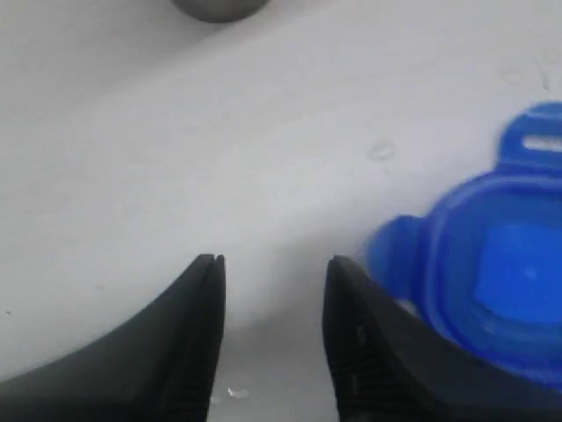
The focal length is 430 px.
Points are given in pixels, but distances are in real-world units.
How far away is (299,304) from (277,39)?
4.56 inches

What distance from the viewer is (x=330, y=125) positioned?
184mm

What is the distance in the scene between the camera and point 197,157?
0.193 meters

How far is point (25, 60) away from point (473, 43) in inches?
8.27

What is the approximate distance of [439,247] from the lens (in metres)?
0.166

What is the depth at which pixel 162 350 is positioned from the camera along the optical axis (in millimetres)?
68

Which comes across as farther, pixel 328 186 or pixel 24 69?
pixel 24 69

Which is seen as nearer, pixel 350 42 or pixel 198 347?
pixel 198 347

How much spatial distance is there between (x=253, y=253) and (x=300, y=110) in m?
0.065

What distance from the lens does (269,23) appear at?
196mm

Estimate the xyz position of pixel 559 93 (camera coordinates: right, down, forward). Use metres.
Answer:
(0.108, -0.038, 0.168)

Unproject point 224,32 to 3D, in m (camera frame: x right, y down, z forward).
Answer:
(-0.025, -0.073, 0.199)

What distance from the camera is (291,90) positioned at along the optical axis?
0.621 feet

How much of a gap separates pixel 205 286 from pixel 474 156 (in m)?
0.125

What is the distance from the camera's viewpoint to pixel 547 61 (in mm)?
171

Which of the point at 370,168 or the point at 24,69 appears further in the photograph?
the point at 24,69

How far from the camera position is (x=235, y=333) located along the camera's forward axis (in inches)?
7.07

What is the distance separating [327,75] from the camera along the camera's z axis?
187 millimetres

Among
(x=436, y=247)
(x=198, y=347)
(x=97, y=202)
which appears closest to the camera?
(x=198, y=347)

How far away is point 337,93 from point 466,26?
5.8 cm

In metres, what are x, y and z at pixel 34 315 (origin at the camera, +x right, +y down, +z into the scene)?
(-0.111, 0.056, 0.198)

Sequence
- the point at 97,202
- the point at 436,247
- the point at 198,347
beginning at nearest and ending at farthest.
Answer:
the point at 198,347, the point at 436,247, the point at 97,202

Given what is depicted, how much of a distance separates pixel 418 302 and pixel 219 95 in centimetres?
12.1
